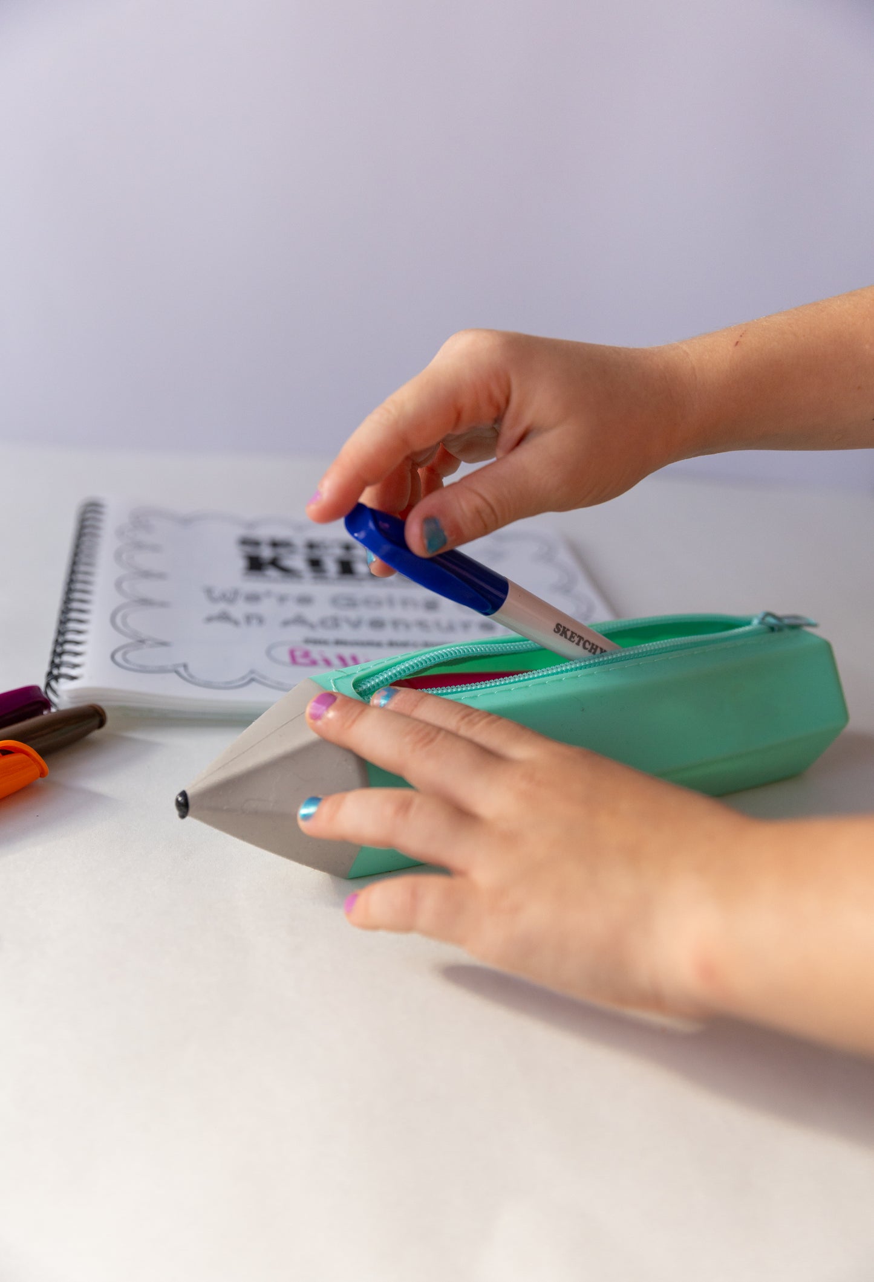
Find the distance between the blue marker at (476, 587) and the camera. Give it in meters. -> Roughly 0.386 meters
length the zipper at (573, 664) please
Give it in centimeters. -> Roughly 13.3 centimeters
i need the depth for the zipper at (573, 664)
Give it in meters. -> Roughly 0.401 meters
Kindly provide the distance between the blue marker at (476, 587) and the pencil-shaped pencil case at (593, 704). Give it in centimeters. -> Roughly 4.5 centimeters
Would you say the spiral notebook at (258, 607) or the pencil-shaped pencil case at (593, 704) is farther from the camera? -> The spiral notebook
